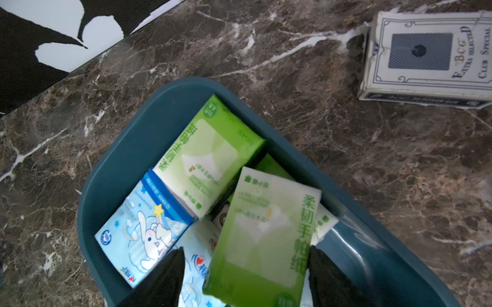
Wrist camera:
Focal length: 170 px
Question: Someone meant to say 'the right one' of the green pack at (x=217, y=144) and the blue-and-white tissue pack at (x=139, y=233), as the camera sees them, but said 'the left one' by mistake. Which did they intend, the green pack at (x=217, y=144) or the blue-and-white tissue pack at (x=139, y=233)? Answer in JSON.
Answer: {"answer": "the green pack"}

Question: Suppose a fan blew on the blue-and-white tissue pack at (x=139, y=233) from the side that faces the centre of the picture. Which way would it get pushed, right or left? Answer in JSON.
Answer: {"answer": "left"}

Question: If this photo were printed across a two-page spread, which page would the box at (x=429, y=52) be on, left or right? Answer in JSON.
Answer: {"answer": "right"}

